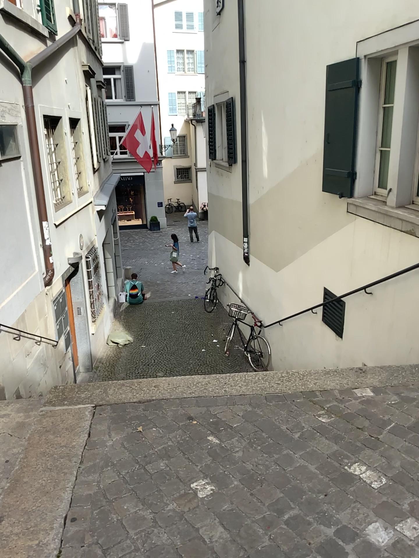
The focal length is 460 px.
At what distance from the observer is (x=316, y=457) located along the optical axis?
2.25 m

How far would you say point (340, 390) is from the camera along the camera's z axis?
289 centimetres

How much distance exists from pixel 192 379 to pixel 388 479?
138cm

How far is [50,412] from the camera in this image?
2.76m

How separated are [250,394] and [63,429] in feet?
3.65

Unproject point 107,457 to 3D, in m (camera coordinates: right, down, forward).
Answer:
(-0.51, 0.93, 2.33)

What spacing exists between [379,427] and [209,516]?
1.07 m

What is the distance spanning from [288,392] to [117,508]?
1272 mm

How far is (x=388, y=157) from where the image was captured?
14.1 feet

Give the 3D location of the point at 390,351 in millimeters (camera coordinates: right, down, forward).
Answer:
(1792, 769, 4570)

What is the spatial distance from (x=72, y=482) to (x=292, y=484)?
1.02 meters

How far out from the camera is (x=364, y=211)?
4.54 m

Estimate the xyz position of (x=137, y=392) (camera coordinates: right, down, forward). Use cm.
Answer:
(-45, 76, 296)

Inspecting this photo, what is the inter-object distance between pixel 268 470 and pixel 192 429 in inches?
20.7

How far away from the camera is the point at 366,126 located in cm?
439

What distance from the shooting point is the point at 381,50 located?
4.11 meters

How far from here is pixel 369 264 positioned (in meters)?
4.61

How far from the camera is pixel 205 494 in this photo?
80.4 inches
